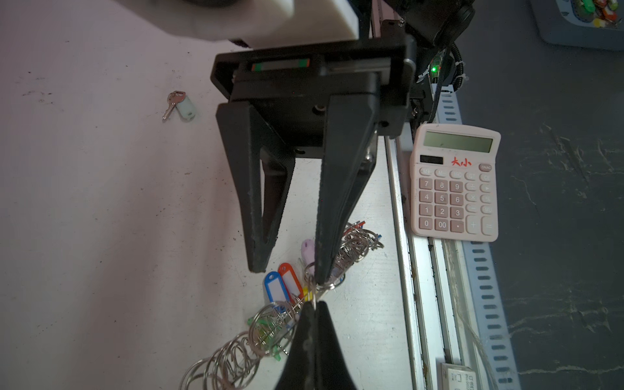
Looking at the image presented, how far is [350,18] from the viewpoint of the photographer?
0.292ft

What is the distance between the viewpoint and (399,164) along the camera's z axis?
0.345 m

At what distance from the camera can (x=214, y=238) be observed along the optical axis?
0.291m

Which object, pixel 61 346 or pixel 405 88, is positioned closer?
pixel 405 88

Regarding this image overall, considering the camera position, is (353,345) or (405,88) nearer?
(405,88)

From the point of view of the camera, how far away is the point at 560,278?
0.986 ft

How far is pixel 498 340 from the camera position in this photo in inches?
10.85

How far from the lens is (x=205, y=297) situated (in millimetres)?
271

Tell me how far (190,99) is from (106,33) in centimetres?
19.8

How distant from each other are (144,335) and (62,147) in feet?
0.912

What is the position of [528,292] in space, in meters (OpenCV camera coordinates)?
(0.290, 0.127, 0.294)

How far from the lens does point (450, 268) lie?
29.7 cm

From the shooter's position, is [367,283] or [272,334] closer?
[272,334]

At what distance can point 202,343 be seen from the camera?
25.8cm

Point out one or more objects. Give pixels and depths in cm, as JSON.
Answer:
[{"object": "lone key", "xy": [182, 105], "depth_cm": 33.8}, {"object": "orange-red tag", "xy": [291, 279], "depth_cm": 27.7}]

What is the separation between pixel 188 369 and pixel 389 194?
1.068 ft

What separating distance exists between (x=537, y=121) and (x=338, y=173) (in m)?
0.472

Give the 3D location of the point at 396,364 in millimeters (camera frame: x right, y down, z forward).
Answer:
(101, 196, 264)
